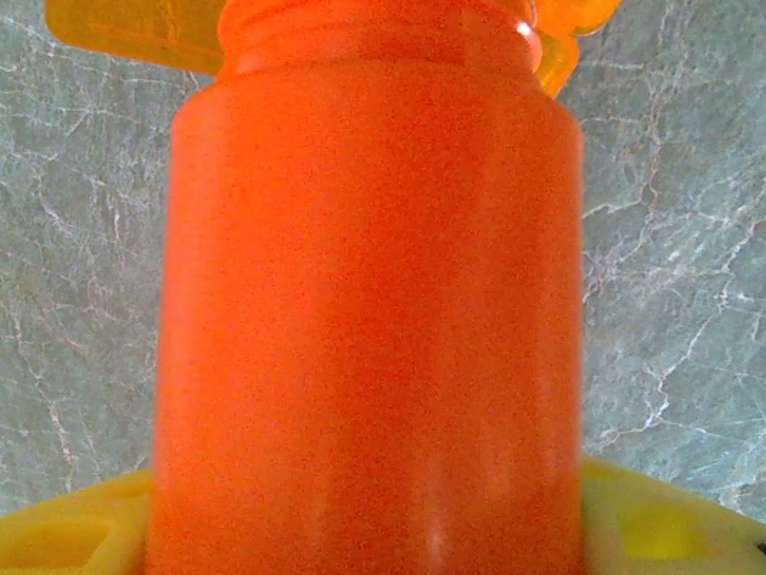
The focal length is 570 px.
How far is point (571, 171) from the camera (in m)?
0.07
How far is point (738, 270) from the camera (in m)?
0.12
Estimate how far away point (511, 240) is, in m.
0.06
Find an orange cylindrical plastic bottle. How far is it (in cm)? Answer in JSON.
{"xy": [367, 426], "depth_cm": 5.5}
